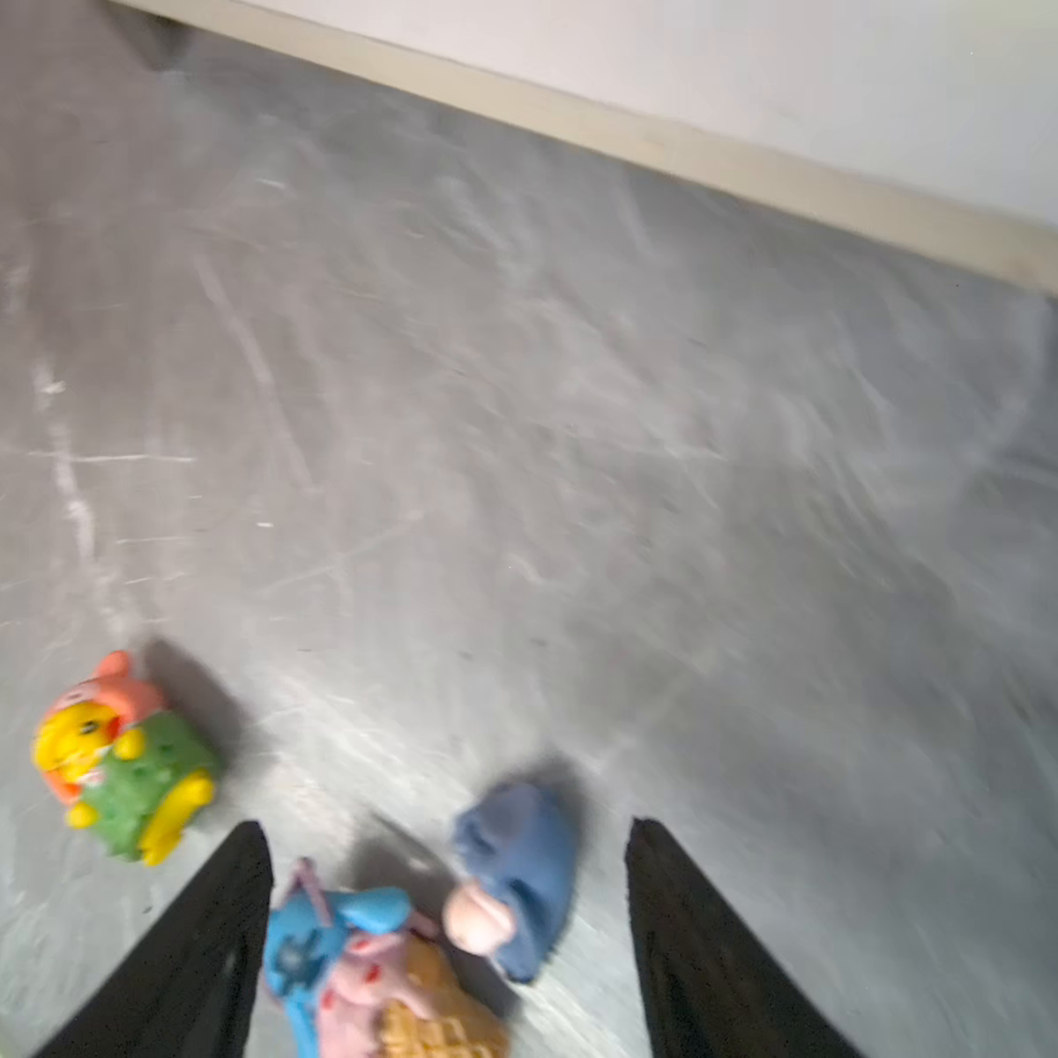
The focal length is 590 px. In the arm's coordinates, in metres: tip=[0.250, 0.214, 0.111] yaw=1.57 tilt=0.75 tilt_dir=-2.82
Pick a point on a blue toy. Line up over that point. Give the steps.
Blue toy: at (343, 954)
Spot straight below the gripper: (540, 765)
Offset right in the image ≈ -0.052 m
Offset up in the image ≈ -0.045 m
Image right, in the arm's axes = (cos(yaw), sin(yaw)) = (cos(1.57), sin(1.57)) = (0.001, 1.000)
Image up, in the arm's axes = (-sin(yaw), cos(yaw)) = (-1.000, 0.001)
Move = offset right · image right + offset up · image up = -0.052 · (0.001, 1.000) + (-0.045) · (-1.000, 0.001) = (0.045, -0.052) m
Goal = tip + move = (0.250, 0.214) + (0.045, -0.052) = (0.295, 0.162) m
Distance to move = √(0.045² + (-0.052)²) = 0.069 m
Lined up before moving (within 0.02 m)? 0.069 ≥ 0.02, so no
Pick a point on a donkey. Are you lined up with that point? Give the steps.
Donkey: at (515, 879)
Spot straight below the gripper: (540, 765)
Offset right in the image ≈ -0.004 m
Offset up in the image ≈ -0.023 m
Image right, in the arm's axes = (cos(yaw), sin(yaw)) = (cos(1.57), sin(1.57)) = (0.001, 1.000)
Image up, in the arm's axes = (-sin(yaw), cos(yaw)) = (-1.000, 0.001)
Move = offset right · image right + offset up · image up = -0.004 · (0.001, 1.000) + (-0.023) · (-1.000, 0.001) = (0.023, -0.004) m
Goal = tip + move = (0.250, 0.214) + (0.023, -0.004) = (0.273, 0.210) m
Distance to move = √(0.023² + (-0.004)²) = 0.023 m
Lined up (within 0.02 m)? 0.023 ≥ 0.02, so no
